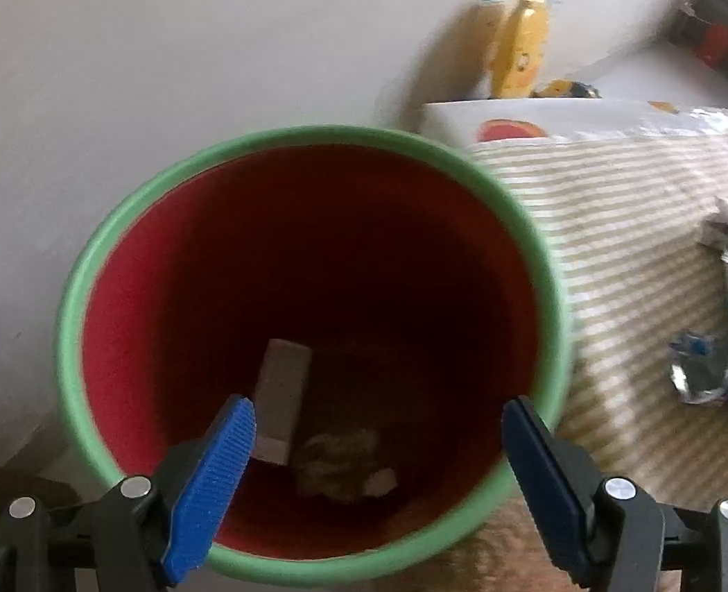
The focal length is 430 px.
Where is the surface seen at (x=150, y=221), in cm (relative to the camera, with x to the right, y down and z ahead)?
(-12.3, -4.2, 22.1)

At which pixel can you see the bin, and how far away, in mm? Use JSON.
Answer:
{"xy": [310, 564], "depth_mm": 132}

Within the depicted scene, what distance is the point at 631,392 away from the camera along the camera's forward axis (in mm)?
192

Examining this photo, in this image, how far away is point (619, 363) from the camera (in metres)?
0.200

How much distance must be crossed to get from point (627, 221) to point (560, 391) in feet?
0.542

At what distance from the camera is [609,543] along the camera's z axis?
2.27 inches

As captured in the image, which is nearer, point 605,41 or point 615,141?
point 615,141

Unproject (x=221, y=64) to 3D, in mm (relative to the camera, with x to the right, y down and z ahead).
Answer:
(-144, -231, 365)

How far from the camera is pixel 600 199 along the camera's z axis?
0.260 meters

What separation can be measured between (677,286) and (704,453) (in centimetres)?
11.3

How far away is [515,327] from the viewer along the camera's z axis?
208 millimetres

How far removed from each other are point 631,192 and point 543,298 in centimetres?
16.7

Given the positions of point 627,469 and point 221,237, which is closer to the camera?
point 627,469

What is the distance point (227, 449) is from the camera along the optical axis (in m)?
0.092

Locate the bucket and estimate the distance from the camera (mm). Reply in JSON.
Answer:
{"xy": [310, 217], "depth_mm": 290}

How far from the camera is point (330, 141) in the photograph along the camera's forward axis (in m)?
0.246

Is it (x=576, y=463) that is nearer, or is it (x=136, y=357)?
(x=576, y=463)

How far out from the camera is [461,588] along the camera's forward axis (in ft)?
0.461

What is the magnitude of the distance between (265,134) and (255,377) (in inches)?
8.29
